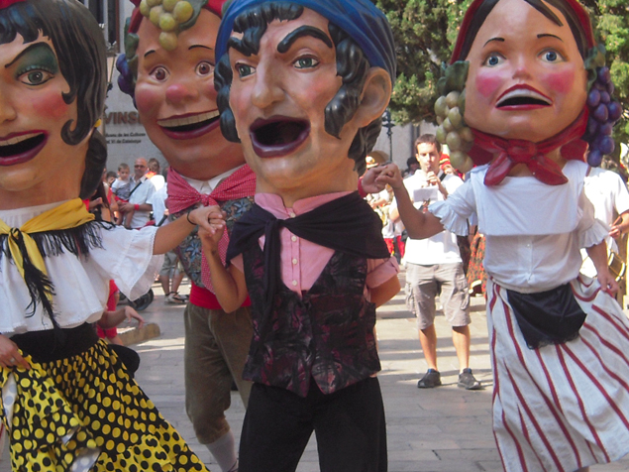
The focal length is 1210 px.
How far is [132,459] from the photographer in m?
4.03

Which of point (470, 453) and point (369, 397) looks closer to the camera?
point (369, 397)

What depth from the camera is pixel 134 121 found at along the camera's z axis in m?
29.4

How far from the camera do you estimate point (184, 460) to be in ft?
13.5

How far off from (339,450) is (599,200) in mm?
4924

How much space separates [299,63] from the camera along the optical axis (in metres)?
3.99

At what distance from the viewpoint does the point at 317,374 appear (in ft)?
12.5

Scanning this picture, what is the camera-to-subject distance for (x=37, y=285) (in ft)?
13.1

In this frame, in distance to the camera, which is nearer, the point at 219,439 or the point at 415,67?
the point at 219,439

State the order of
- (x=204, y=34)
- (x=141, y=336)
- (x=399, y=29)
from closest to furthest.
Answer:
(x=204, y=34) → (x=141, y=336) → (x=399, y=29)

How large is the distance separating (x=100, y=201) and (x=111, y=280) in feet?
2.98

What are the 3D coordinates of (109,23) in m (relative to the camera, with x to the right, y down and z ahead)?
(-4.92, -5.10, 29.00)

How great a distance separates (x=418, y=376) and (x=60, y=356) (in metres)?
5.61

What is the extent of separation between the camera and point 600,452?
4.98 m

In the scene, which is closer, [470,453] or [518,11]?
[518,11]

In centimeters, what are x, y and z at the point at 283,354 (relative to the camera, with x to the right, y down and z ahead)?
(-10, 38, 387)

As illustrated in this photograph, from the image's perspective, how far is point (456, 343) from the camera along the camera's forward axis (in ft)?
29.1

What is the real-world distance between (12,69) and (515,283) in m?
2.24

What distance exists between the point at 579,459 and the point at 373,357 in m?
1.49

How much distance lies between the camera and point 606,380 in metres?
5.01

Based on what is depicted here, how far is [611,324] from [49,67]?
8.35 feet

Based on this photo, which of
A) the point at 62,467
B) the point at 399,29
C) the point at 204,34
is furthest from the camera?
the point at 399,29

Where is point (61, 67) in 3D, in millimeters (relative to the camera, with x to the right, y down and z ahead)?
(-882, -586, 4207)
